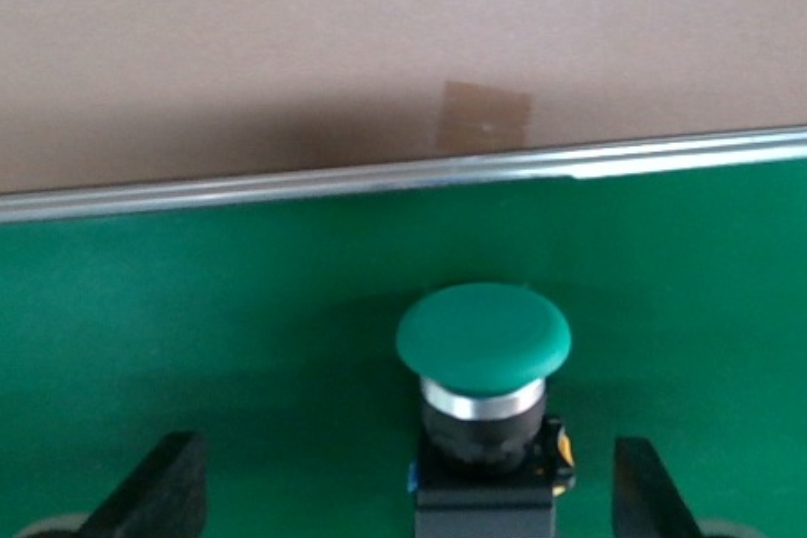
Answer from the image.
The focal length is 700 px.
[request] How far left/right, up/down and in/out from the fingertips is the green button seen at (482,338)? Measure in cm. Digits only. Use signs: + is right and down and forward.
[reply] (2, -3, 0)
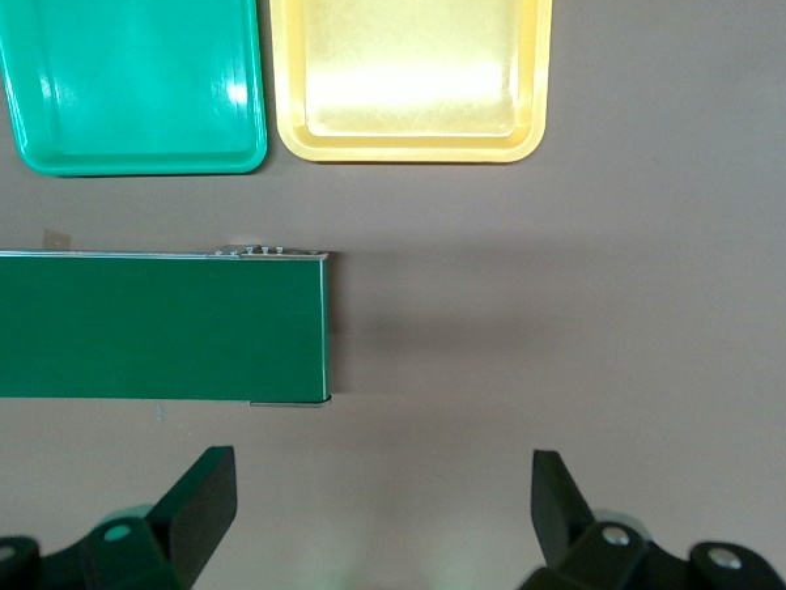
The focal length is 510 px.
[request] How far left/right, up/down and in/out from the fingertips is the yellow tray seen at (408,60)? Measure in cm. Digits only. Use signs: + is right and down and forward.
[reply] (0, -24, 38)
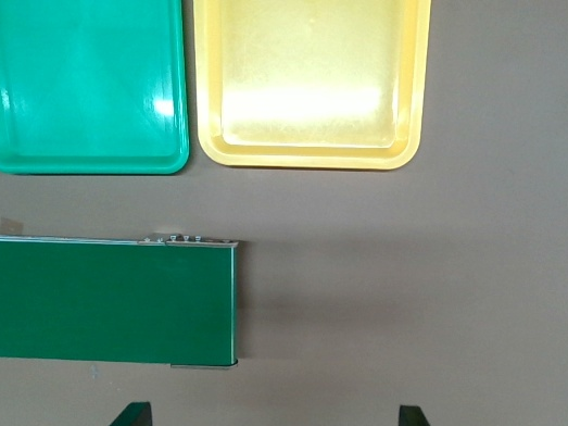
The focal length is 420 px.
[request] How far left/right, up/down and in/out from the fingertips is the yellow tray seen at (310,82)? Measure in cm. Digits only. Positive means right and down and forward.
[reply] (2, -24, 38)
